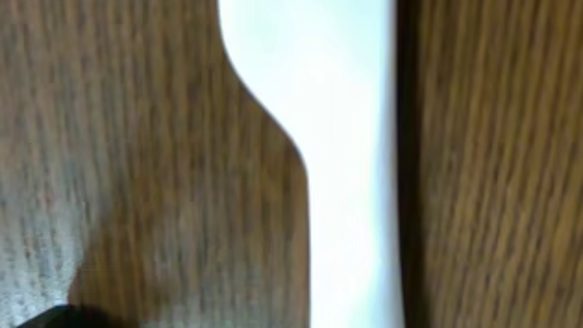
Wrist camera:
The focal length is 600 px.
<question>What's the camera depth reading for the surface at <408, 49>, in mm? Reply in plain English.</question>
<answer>It's about 80 mm away.</answer>
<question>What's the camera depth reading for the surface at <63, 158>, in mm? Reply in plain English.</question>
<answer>It's about 94 mm away.</answer>
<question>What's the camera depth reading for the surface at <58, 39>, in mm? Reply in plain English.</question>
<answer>It's about 87 mm away.</answer>
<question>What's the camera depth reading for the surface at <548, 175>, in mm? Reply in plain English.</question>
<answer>It's about 84 mm away.</answer>
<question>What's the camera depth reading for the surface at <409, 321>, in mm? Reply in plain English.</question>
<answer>It's about 97 mm away.</answer>
